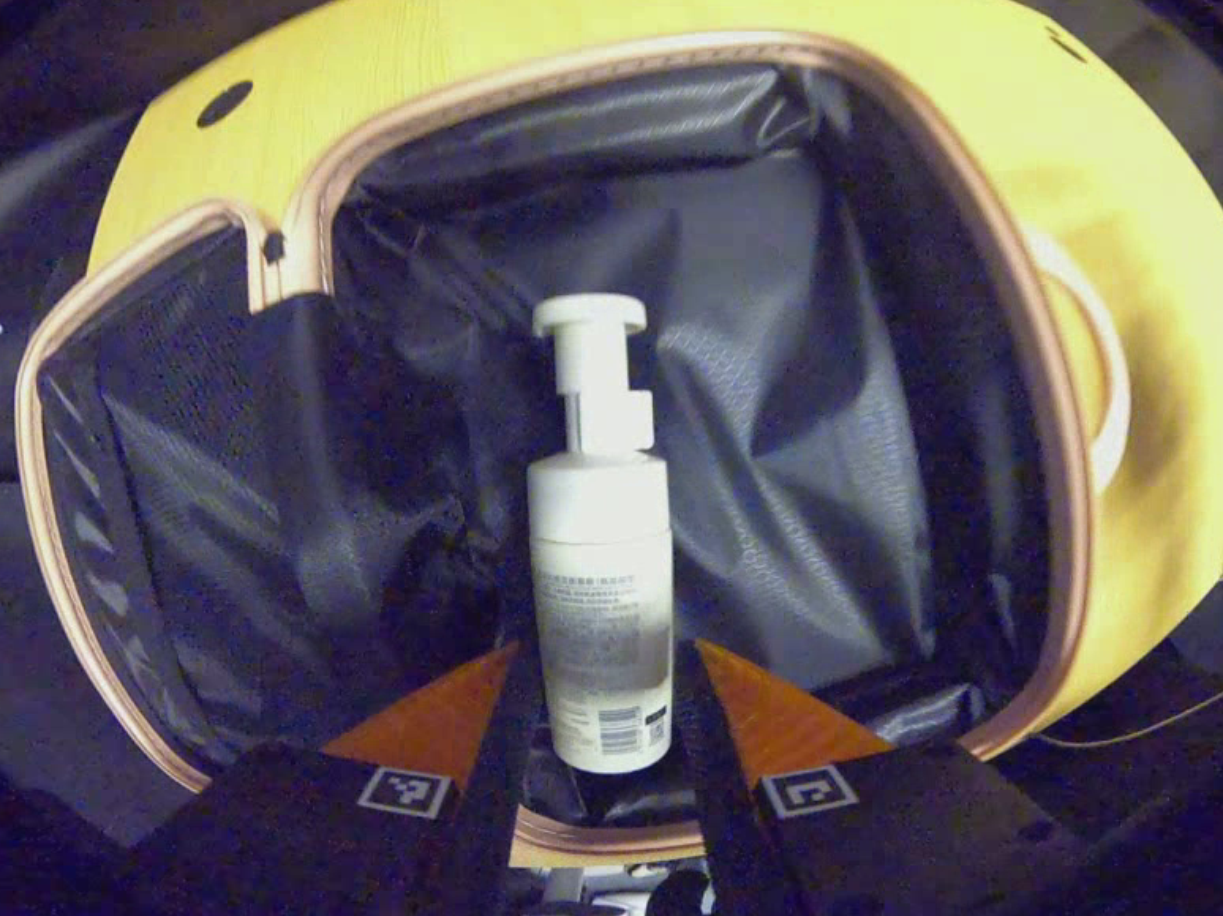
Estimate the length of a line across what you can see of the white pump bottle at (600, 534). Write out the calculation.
True size ≈ 3.5 cm
Edges: (531, 539), (672, 530)
Size in pixels = √((672 - 531)² + (539 - 530)²) = 141 px
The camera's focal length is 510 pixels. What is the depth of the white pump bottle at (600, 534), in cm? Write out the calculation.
Depth = focal length · true size / size in pixels = 510 · 3.5 / 141 = 12.7 cm
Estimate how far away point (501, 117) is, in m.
0.141
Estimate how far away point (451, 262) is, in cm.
17.8
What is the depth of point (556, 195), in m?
0.175
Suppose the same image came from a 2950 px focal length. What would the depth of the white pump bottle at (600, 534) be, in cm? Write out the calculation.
Depth = focal length · true size / size in pixels = 2950 · 3.5 / 141 = 73.2 cm
